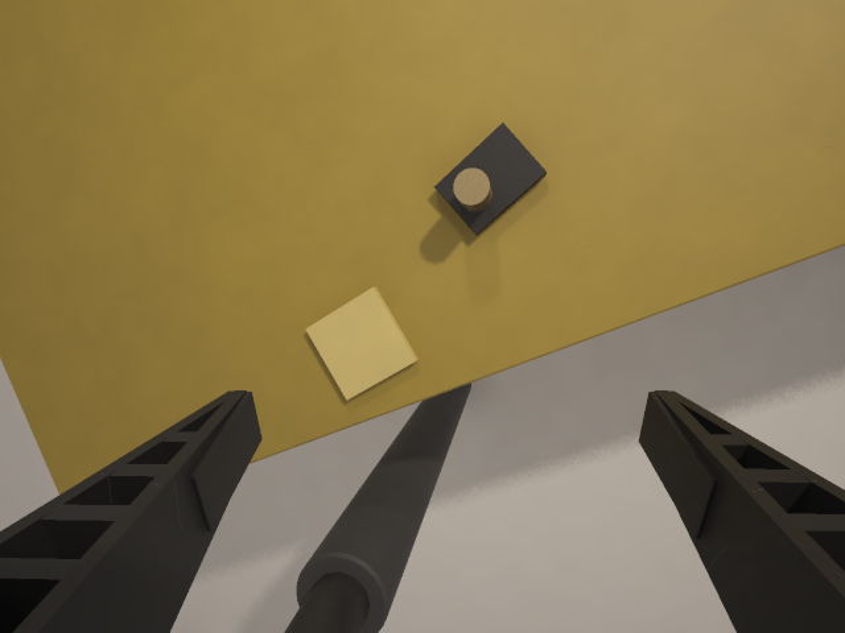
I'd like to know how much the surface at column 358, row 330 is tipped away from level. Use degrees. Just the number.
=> 0
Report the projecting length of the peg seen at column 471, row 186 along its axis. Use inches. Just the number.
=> 1.6
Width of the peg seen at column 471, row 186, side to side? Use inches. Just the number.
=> 1.0
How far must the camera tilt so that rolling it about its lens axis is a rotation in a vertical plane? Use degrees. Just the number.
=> 78
